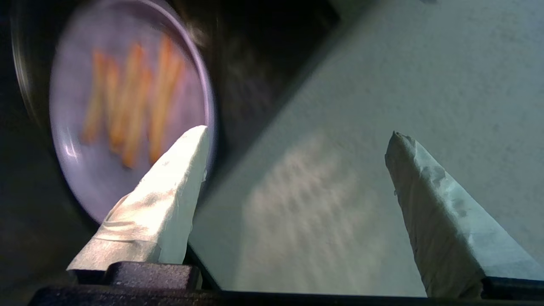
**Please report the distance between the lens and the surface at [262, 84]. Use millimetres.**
210 millimetres or so.

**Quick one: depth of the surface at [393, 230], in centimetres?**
It's roughly 23.2 centimetres from the lens.

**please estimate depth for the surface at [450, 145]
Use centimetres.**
20.4 centimetres or so.

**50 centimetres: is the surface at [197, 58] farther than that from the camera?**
Nope

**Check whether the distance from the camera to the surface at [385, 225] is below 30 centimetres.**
Yep

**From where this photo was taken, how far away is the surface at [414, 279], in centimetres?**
23.2 centimetres.

